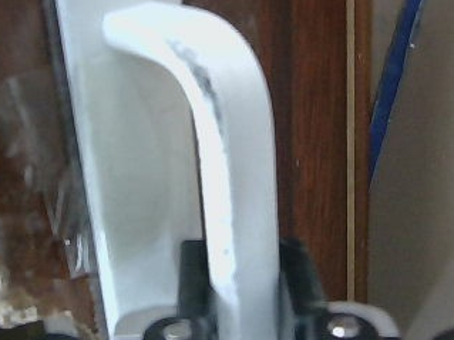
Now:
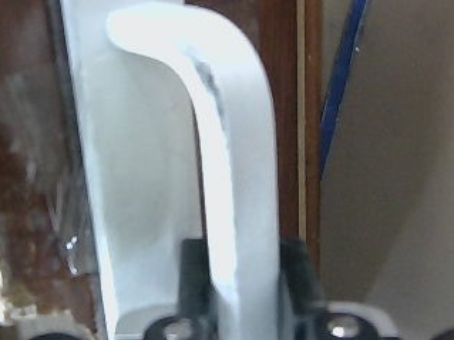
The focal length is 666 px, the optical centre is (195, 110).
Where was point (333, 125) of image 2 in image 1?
[384, 128]
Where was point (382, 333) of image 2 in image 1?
on the gripper
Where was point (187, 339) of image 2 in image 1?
on the gripper
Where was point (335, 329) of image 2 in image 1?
on the gripper
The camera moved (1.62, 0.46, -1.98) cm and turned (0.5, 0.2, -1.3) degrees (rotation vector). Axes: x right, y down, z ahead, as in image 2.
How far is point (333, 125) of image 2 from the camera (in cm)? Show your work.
Match in image 1: (384, 128)
Lens distortion: small
Without the rotation = (384, 128) rotated by (-0.5, -0.2, 1.3) degrees = (381, 138)
Parallax in x = 381 − 333 = 48 px
Pixels from centre = 381 − 195 = 186 px
Depth = (focal length × move right − pixels from centre × move ahead) ÷ parallax = (666 × 1.62 − 186 × (-1.98)) ÷ 48 = (1078.92 − (-368.28)) ÷ 48 = 1447.2 ÷ 48 = 30.2 cm
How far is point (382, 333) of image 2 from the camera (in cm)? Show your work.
Match in image 1: it moves with the camera, so can't triangulate
Depth by eye ≈ 11.0 cm
